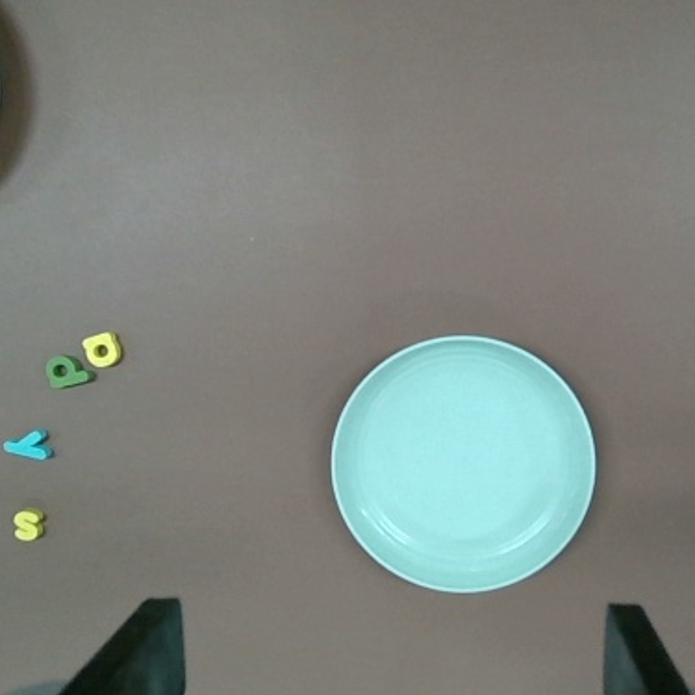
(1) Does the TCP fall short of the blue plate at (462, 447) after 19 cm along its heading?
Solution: yes
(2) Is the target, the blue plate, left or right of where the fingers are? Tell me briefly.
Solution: Right, I think.
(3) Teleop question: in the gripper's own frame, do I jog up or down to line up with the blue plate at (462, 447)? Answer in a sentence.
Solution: The gripper should go down.
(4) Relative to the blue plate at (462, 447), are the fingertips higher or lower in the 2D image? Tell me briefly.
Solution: The fingertips are lower in the 2D image.
